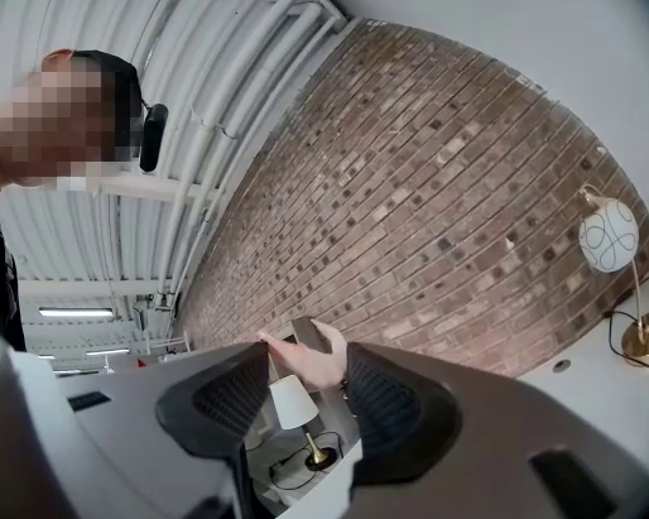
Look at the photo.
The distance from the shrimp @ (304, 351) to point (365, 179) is 31 inches.
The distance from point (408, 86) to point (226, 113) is 48 inches.
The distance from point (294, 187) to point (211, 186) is 30 inches.
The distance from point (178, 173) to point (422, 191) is 76 inches.
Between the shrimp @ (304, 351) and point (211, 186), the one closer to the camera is the shrimp @ (304, 351).
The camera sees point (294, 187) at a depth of 40 inches.
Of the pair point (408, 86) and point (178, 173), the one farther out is point (178, 173).
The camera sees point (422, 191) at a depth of 25 inches.
